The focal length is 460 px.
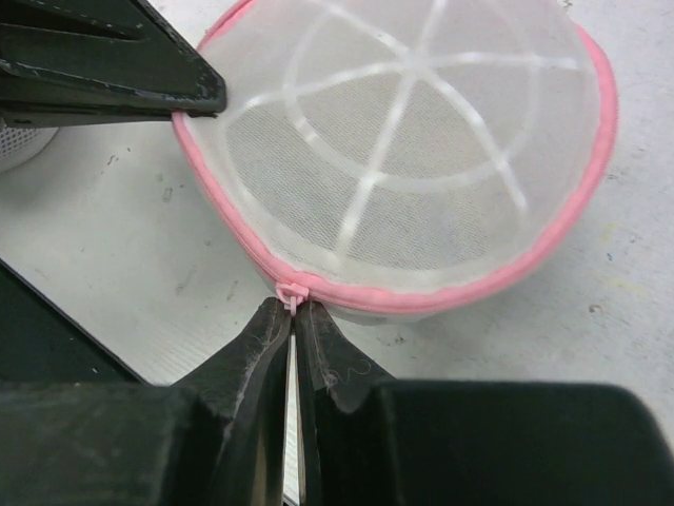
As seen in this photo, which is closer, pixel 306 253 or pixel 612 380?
pixel 306 253

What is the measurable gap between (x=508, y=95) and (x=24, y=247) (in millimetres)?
344

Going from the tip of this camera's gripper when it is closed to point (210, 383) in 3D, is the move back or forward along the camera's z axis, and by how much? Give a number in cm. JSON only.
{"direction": "back", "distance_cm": 7.1}

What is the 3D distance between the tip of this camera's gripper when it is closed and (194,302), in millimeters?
164

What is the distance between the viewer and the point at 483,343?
0.259 metres

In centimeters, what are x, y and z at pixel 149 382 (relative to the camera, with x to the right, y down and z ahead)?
(-11.9, 8.2, 28.0)

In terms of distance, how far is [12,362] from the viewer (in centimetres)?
29.6

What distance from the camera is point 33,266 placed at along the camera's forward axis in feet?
1.052

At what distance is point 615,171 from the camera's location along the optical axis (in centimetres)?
27.7

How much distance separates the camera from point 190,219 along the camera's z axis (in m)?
0.311

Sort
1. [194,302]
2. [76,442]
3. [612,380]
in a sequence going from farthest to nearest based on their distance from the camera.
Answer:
[194,302]
[612,380]
[76,442]

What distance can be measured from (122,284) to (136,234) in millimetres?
36

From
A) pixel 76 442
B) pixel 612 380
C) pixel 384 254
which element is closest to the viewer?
pixel 76 442

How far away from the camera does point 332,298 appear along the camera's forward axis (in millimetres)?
135

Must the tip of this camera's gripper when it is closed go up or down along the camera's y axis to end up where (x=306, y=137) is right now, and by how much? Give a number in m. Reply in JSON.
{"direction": "up", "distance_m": 0.056}

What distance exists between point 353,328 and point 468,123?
0.153 m

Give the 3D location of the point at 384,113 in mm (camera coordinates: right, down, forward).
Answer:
(15, -45, 150)

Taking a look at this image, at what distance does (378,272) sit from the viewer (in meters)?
0.139

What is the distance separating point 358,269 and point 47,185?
0.314 m

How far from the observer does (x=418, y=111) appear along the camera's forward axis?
15.0 cm

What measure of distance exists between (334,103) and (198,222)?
18.5 centimetres

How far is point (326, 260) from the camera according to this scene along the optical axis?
0.140m

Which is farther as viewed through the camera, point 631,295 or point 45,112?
point 631,295

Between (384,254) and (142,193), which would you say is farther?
(142,193)

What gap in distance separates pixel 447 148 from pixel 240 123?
7.0 centimetres

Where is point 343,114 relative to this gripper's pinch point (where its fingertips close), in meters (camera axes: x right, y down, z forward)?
(0.017, -0.064, 0.003)

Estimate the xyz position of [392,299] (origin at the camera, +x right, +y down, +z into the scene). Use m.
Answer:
(0.016, 0.014, 0.136)
